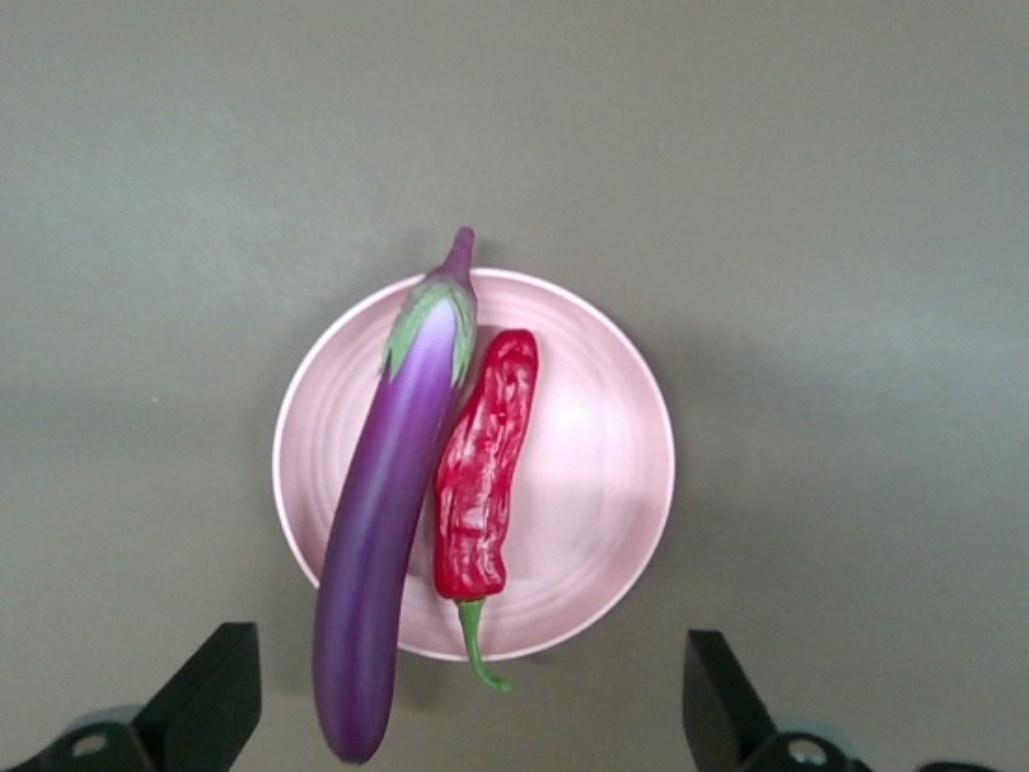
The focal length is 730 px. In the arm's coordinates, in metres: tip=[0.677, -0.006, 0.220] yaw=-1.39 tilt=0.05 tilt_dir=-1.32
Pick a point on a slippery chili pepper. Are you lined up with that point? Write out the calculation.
Slippery chili pepper: at (472, 483)
Going straight down, the gripper lands at: (479, 498)
Offset right in the picture: about -0.004 m
Offset up in the picture: about 0.007 m
Picture right, in the arm's axes = (cos(yaw), sin(yaw)) = (cos(-1.39), sin(-1.39)) = (0.180, -0.984)
Picture up, in the arm's axes = (-sin(yaw), cos(yaw)) = (0.984, 0.180)
Move = offset right * picture right + offset up * picture up = -0.004 * (0.180, -0.984) + 0.007 * (0.984, 0.180) = (0.006, 0.005) m
New position = tip + move = (0.677, -0.006) + (0.006, 0.005) = (0.683, -0.001) m
Distance to move = sqrt(0.006^2 + 0.005^2) = 0.008 m
Lined up (within 0.02 m)? 0.008 < 0.02, so yes
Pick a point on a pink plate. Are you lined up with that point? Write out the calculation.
Pink plate: at (593, 487)
Going straight down, the gripper lands at: (479, 498)
Offset right in the picture: about 0.059 m
Offset up in the picture: about -0.005 m
Picture right, in the arm's axes = (cos(yaw), sin(yaw)) = (cos(-1.39), sin(-1.39)) = (0.180, -0.984)
Picture up, in the arm's axes = (-sin(yaw), cos(yaw)) = (0.984, 0.180)
Move = offset right * picture right + offset up * picture up = 0.059 * (0.180, -0.984) + (-0.005) * (0.984, 0.180) = (0.006, -0.059) m
New position = tip + move = (0.677, -0.006) + (0.006, -0.059) = (0.683, -0.065) m
Distance to move = sqrt(0.006^2 + (-0.059)^2) = 0.059 m
Lined up (within 0.02 m)? 0.059 >= 0.02, so no
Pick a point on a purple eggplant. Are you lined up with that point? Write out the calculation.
Purple eggplant: at (431, 342)
Going straight down, the gripper lands at: (479, 498)
Offset right in the picture: about -0.019 m
Offset up in the picture: about 0.074 m
Picture right, in the arm's axes = (cos(yaw), sin(yaw)) = (cos(-1.39), sin(-1.39)) = (0.180, -0.984)
Picture up, in the arm's axes = (-sin(yaw), cos(yaw)) = (0.984, 0.180)
Move = offset right * picture right + offset up * picture up = -0.019 * (0.180, -0.984) + 0.074 * (0.984, 0.180) = (0.069, 0.032) m
New position = tip + move = (0.677, -0.006) + (0.069, 0.032) = (0.746, 0.026) m
Distance to move = sqrt(0.069^2 + 0.032^2) = 0.076 m
Lined up (within 0.02 m)? 0.076 >= 0.02, so no
